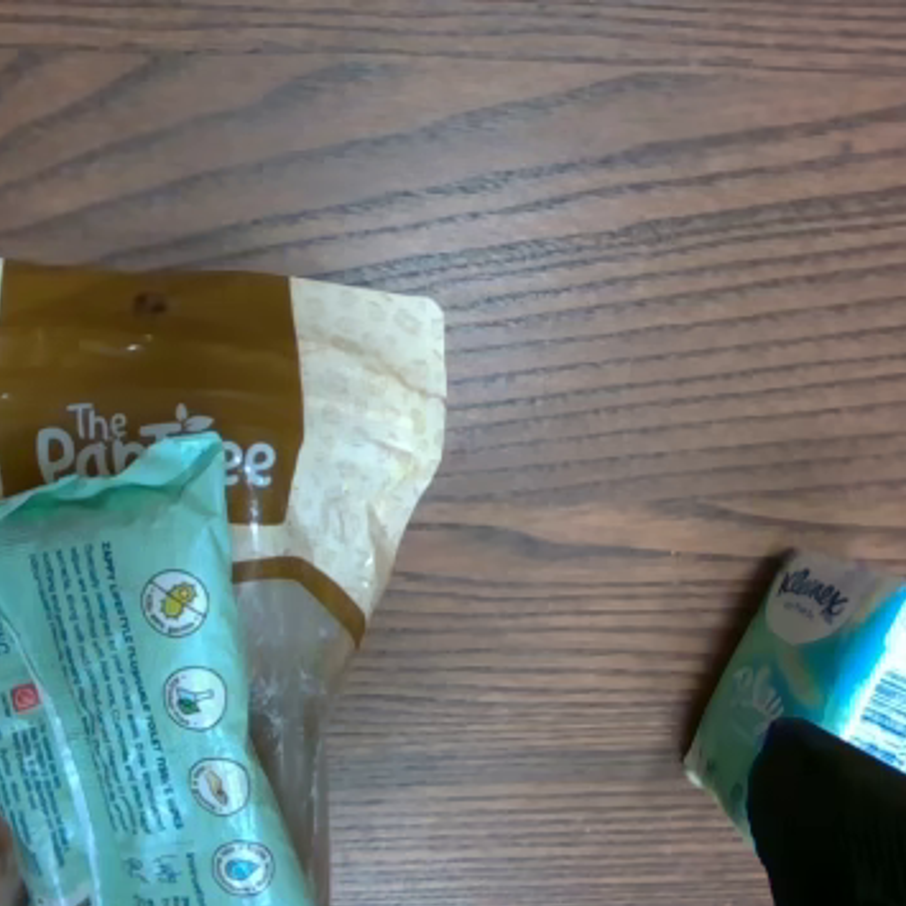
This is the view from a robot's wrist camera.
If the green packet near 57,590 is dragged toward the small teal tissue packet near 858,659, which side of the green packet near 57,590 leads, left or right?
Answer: right
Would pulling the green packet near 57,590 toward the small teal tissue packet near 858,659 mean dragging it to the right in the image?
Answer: yes
